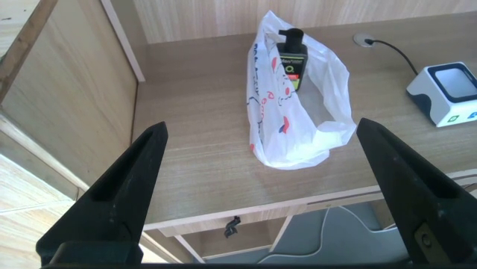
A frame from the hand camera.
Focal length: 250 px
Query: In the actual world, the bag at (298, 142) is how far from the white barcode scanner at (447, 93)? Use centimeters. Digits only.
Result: 34.7
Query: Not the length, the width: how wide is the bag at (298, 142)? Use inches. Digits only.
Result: 7.9
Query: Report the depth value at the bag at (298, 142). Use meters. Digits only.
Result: 0.324
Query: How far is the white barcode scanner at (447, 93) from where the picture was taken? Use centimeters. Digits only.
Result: 45.0
